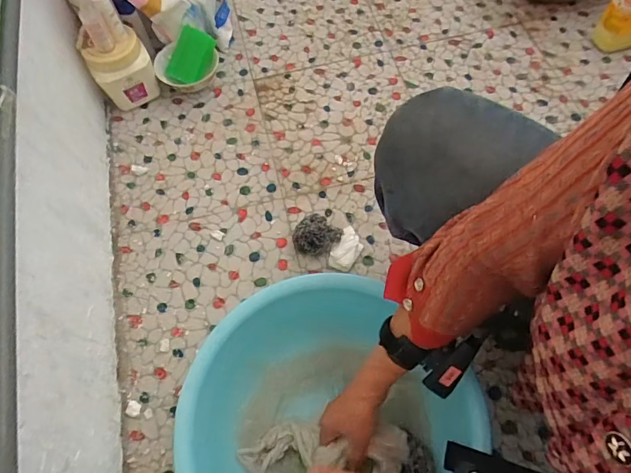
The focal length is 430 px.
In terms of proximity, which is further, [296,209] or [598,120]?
[296,209]

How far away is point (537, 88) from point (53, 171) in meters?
0.864

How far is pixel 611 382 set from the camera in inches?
9.34

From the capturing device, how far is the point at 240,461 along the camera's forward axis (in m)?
0.580

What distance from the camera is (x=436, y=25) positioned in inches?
37.00

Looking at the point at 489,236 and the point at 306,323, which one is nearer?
the point at 489,236

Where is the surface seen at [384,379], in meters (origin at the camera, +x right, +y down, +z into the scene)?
(0.074, 0.154, 0.464)

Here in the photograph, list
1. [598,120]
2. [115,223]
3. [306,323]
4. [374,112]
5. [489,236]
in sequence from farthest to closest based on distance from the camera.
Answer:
[374,112] → [115,223] → [306,323] → [489,236] → [598,120]

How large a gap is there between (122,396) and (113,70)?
577mm

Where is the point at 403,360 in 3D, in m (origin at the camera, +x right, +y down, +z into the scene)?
(0.092, 0.129, 0.447)

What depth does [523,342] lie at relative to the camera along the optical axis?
22.27 inches

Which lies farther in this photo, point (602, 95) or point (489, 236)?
point (602, 95)

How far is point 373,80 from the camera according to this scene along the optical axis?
88.2cm

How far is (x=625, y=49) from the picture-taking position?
87.1cm

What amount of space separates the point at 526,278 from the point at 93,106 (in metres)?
0.805

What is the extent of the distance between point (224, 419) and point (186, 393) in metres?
0.088

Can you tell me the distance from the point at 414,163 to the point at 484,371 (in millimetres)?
395

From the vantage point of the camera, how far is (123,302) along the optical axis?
2.310 ft

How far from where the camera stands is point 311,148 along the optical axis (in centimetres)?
81.4

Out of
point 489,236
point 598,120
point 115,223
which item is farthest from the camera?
point 115,223

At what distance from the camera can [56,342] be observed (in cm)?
51.2

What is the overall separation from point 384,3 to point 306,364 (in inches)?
31.92

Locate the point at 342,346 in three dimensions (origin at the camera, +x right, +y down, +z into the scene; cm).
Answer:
(3.9, 15.9, 62.5)
